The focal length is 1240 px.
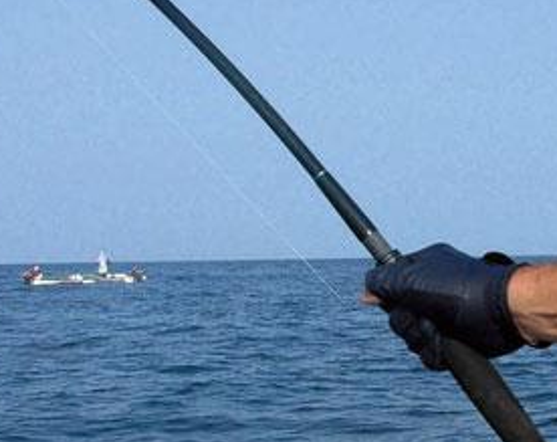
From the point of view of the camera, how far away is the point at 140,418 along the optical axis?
1404 centimetres

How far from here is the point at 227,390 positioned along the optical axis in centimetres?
1678

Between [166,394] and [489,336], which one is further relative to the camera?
[166,394]

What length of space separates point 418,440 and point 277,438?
1373mm

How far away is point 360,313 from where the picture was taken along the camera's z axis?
45049 millimetres

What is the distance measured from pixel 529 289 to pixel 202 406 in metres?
13.5

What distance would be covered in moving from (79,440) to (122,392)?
456cm

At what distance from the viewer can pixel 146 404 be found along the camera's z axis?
50.6 feet

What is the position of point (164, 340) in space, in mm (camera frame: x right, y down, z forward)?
(-2627, 2750, 28510)

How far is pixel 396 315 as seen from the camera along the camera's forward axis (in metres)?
2.10

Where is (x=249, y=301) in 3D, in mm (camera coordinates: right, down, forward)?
(-1220, 3355, 51592)

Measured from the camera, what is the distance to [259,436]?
12.3 m

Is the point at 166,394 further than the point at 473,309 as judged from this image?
Yes

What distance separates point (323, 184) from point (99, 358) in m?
20.9

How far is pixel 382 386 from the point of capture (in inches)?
672

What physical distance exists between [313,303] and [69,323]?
1767 cm

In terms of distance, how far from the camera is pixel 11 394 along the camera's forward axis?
16.9 m

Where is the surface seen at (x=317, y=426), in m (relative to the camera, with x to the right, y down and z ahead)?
(0.41, 2.14, 12.96)

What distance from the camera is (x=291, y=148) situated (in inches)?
121

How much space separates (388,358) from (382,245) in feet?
67.6
